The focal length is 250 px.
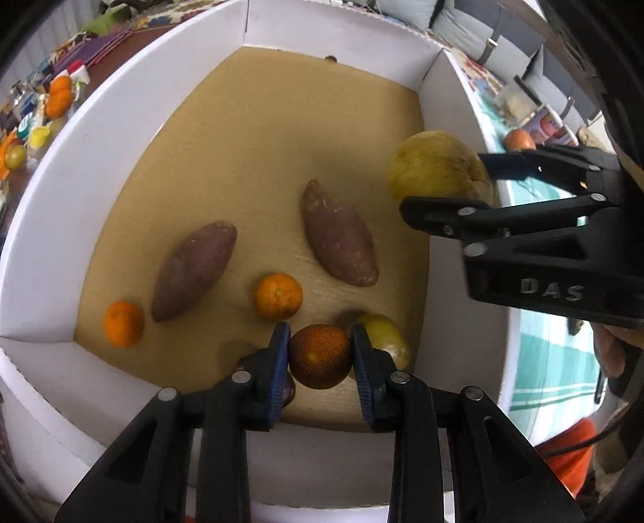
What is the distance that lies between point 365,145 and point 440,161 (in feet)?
0.484

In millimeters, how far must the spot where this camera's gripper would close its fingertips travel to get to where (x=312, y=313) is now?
49

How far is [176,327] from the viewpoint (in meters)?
0.155

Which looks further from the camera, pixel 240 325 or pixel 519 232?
pixel 240 325

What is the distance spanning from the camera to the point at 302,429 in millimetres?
151

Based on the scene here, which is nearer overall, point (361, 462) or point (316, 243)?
point (361, 462)

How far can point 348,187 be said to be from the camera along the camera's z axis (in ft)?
0.707

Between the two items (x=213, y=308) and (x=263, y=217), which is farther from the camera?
(x=263, y=217)

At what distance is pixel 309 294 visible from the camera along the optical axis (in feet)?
0.597

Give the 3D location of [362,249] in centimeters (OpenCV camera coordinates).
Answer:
(3.0, -1.1, 16.9)

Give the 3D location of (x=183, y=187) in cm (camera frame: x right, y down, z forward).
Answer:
(-11.6, -6.8, 18.3)

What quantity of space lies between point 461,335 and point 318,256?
11.5 centimetres

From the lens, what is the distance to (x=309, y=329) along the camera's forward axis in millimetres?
108

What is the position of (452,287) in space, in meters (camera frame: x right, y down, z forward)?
(0.100, 0.016, 0.166)

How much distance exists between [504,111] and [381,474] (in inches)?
25.64

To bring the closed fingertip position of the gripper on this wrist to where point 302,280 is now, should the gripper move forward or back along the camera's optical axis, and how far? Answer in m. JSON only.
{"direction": "forward", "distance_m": 0.053}

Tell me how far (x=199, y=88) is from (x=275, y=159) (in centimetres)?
15.8

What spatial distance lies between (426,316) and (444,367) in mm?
54

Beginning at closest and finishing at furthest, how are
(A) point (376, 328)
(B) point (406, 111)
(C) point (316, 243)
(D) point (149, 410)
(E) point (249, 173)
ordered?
(D) point (149, 410) < (A) point (376, 328) < (C) point (316, 243) < (E) point (249, 173) < (B) point (406, 111)

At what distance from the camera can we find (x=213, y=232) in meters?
0.150

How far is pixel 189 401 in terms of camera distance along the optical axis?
0.064m

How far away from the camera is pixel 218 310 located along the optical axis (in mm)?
165

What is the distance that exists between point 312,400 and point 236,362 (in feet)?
0.200

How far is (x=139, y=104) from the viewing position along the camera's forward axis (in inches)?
5.57

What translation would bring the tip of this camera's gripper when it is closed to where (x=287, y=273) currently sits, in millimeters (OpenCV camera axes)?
(-23, -29, 52)

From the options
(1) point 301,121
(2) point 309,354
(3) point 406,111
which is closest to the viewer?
(2) point 309,354

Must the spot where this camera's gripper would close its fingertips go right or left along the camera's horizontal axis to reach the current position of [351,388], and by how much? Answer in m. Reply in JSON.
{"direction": "right", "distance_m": 0.025}
